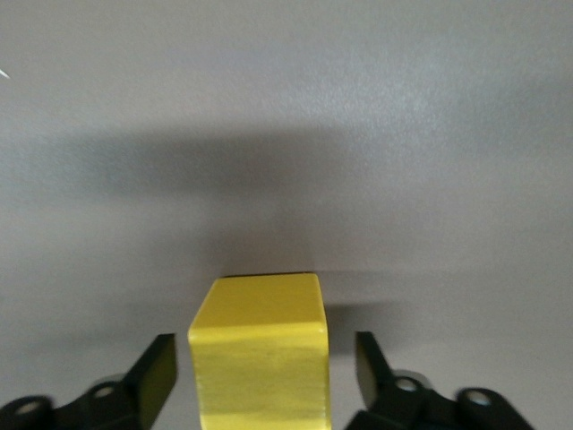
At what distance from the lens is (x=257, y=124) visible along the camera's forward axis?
0.156m

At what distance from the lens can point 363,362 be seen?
0.134 meters

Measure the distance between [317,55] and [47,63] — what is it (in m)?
0.120

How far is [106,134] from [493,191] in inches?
7.13

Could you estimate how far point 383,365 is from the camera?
0.123 meters

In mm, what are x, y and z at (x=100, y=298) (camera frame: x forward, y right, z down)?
(176, -96, 42)

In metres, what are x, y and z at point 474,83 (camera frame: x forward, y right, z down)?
(0.151, 0.081, -0.058)

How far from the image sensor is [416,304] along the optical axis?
0.173m

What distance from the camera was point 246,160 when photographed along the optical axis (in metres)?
0.160

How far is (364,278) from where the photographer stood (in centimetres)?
17.0

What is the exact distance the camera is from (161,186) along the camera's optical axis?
0.535 feet

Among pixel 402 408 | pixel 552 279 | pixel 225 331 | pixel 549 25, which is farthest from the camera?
pixel 552 279

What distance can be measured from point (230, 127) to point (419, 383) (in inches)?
4.90

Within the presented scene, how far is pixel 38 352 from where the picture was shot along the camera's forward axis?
0.600 ft

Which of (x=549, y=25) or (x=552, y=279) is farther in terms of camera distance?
(x=552, y=279)

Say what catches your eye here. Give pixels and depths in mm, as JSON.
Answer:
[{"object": "yellow block", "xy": [260, 359], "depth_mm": 122}]

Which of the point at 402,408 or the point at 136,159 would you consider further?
the point at 136,159

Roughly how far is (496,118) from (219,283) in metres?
0.147
